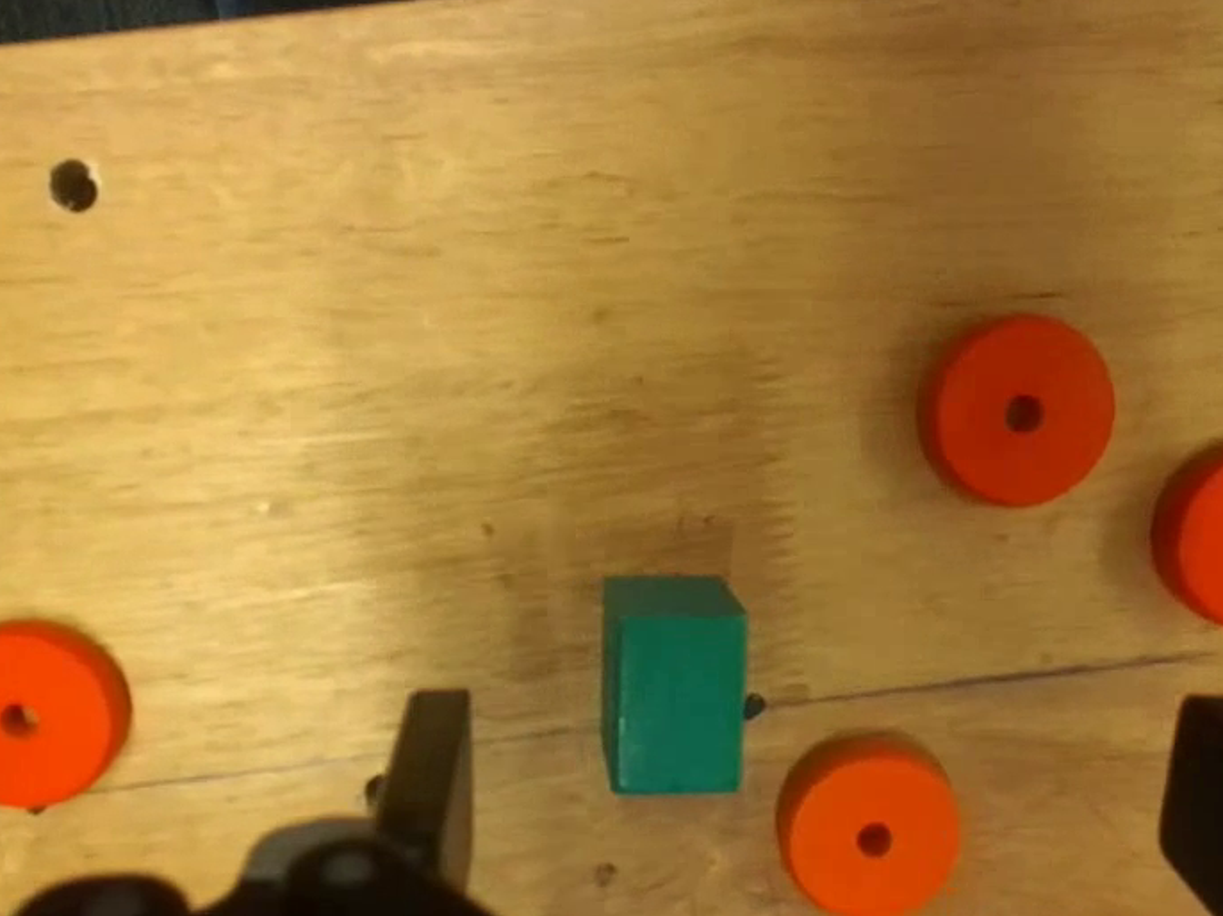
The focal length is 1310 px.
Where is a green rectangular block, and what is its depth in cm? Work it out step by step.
Position in the image: (674, 624)
Edge pixels: (603, 684), (744, 686)
Size in the image = √((744 − 603)² + (686 − 684)²) = 141 px
True size ≈ 2.5 cm
Distance = focal length × true size / size in the image = 1310 × 2.5 / 141 = 23.2 cm
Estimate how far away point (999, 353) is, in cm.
24.5
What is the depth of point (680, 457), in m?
0.258
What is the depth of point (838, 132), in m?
0.246
